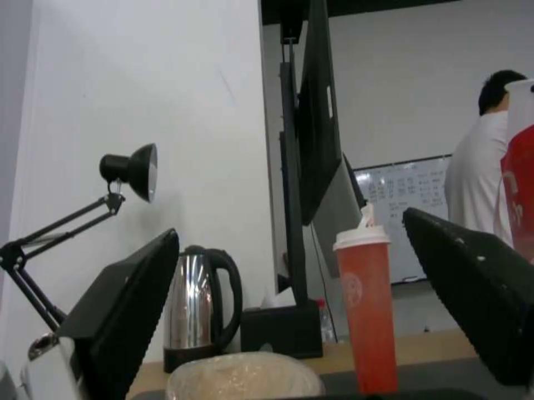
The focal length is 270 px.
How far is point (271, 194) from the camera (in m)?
0.90
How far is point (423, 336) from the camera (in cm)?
76.6
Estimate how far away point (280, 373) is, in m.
0.35
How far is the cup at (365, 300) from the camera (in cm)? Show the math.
Actual size: about 6.7 cm
Endpoints: (345, 304), (391, 296)
Size in pixels = sqrt((391 - 345)^2 + (304 - 296)^2) = 47 px
Depth = focal length * actual size / size in pixels = 270 * 6.7 / 47 = 38.5 cm
